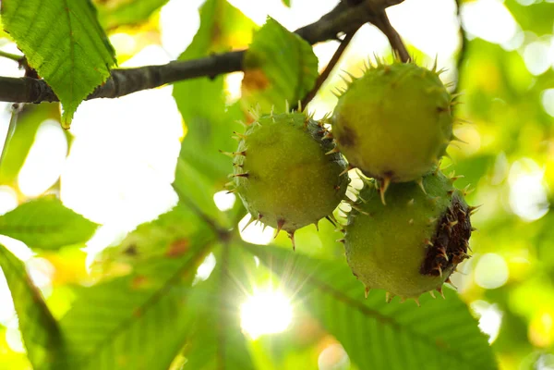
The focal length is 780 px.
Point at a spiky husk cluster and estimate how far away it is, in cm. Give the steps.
Location: (288, 171)
Endpoints: (260, 117), (316, 226)
Size in the image = sqrt((316 - 260)^2 + (226 - 117)^2) = 123 px
True size ≈ 4.6 cm
Depth = focal length * true size / size in the image = 780 * 4.6 / 123 = 29.2 cm
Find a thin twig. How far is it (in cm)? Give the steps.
Location: (329, 67)
Endpoints: (304, 105), (353, 31)
Size in the image = sqrt((353 - 304)^2 + (105 - 31)^2) = 89 px
True size ≈ 3.9 cm
Depth = focal length * true size / size in the image = 780 * 3.9 / 89 = 34.2 cm
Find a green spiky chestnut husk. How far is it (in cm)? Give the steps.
Location: (408, 236)
Endpoints: (352, 270), (465, 203)
Size in the image = sqrt((465 - 352)^2 + (270 - 203)^2) = 131 px
True size ≈ 4.9 cm
Depth = focal length * true size / size in the image = 780 * 4.9 / 131 = 29.2 cm
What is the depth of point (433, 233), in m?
0.286
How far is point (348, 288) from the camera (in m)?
0.339
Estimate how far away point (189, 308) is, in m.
0.351
